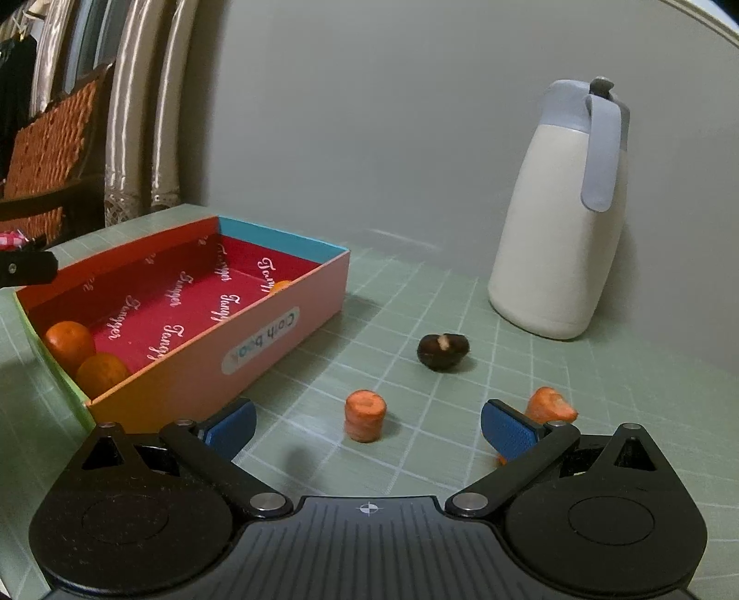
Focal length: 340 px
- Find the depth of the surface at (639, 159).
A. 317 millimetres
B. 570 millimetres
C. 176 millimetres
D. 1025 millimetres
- A.
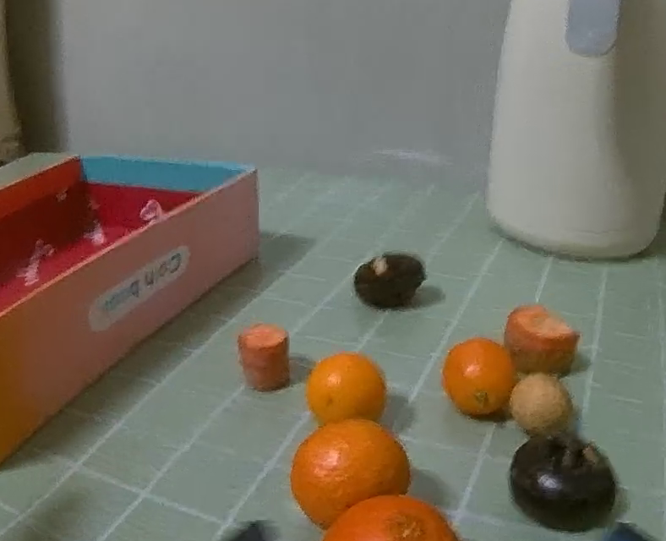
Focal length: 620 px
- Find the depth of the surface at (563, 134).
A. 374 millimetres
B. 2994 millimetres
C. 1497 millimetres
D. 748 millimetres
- A.
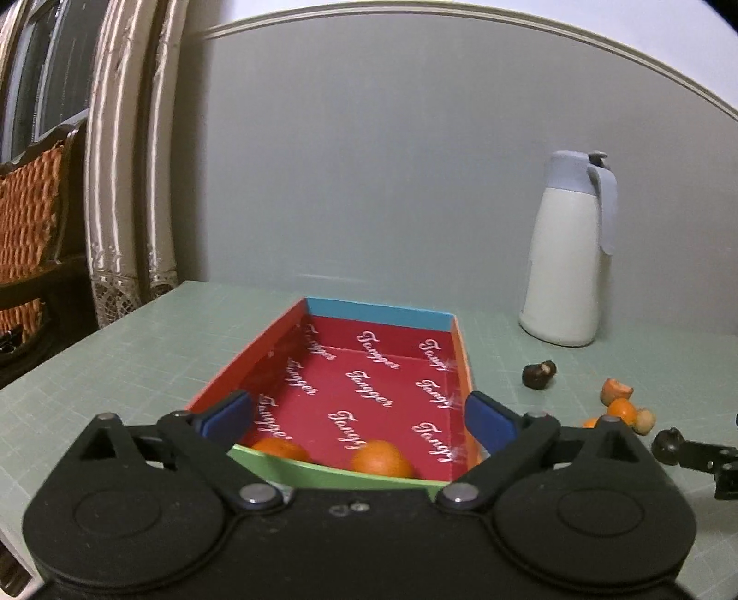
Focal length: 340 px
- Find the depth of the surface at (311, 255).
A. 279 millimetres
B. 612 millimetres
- B.
